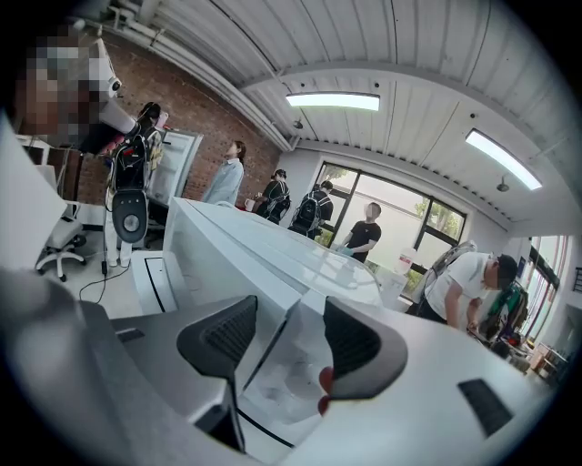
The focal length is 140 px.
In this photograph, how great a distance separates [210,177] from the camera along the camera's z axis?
7.464 feet

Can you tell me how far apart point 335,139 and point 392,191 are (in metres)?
1.705

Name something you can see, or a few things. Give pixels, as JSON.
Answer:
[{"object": "door", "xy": [277, 340]}]

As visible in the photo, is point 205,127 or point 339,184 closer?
point 205,127

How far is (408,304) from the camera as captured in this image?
197.7 centimetres

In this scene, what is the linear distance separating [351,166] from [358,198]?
2.636 ft

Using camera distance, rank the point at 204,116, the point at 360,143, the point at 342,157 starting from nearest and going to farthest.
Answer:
1. the point at 204,116
2. the point at 360,143
3. the point at 342,157

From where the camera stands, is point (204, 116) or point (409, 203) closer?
point (204, 116)

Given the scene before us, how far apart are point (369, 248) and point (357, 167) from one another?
2.101 m

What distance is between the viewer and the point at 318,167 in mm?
3133

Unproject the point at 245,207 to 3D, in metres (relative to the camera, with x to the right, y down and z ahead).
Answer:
(-1.136, -0.610, 3.212)

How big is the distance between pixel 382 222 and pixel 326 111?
2.441 m

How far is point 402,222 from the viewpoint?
248.4 centimetres

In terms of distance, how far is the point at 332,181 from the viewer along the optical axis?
3176 mm

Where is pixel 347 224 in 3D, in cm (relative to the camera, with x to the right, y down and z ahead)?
(127.5, -17.8, 299.9)

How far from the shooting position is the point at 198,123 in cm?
162.3

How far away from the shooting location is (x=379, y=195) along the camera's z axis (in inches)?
106.70

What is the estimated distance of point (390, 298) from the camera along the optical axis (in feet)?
6.530
